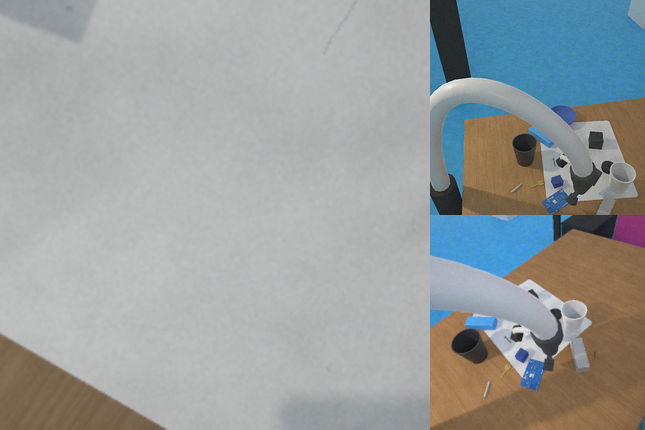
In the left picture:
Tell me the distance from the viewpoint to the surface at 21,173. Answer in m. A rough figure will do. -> 0.12 m
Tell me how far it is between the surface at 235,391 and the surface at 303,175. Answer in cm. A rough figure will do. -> 5 cm
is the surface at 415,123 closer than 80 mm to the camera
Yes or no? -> no
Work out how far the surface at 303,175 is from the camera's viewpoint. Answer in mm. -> 144 mm
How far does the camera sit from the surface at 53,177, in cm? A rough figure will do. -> 13 cm
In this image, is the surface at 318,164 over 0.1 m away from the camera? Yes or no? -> yes
